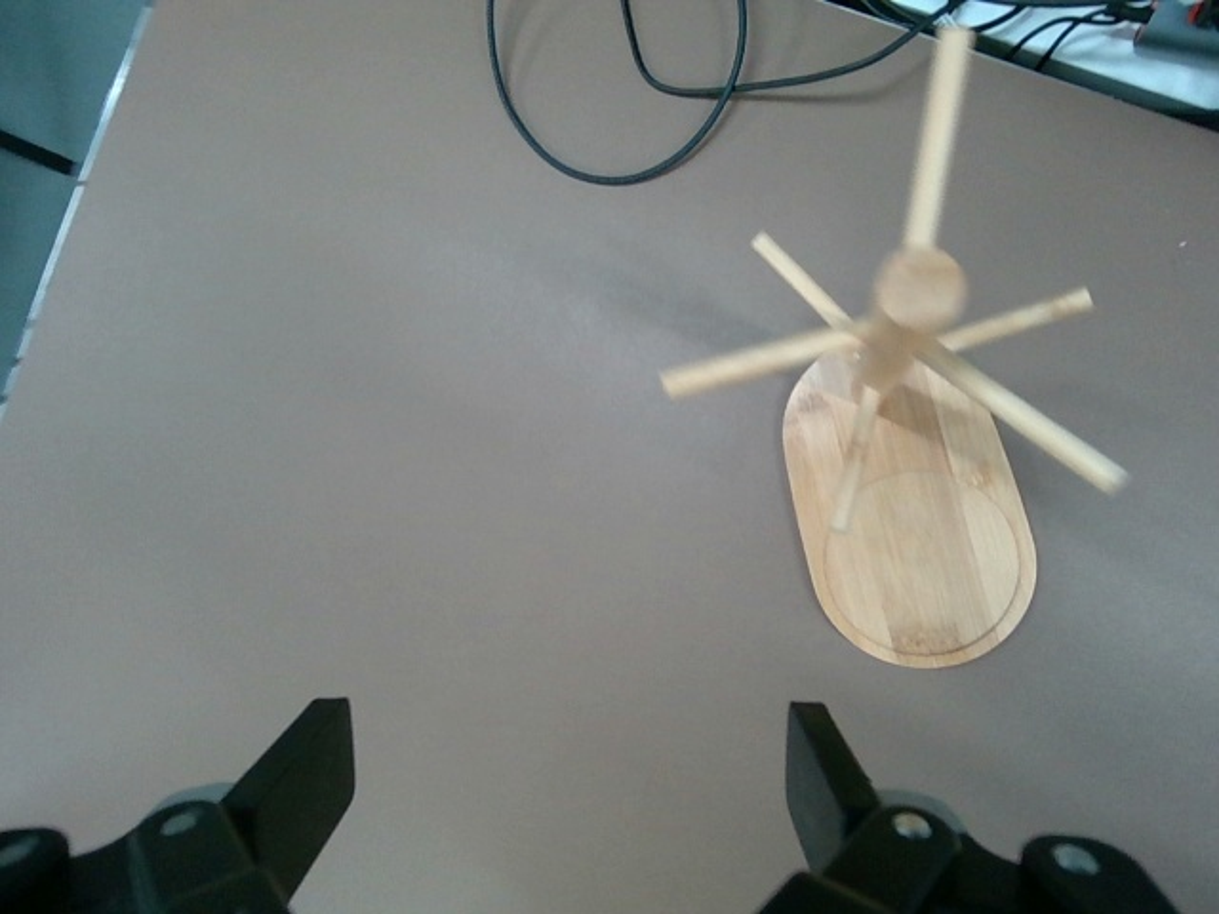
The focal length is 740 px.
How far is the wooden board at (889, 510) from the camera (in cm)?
46.0
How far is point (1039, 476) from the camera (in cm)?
46.6
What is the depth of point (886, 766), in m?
0.489
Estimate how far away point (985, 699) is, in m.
0.474
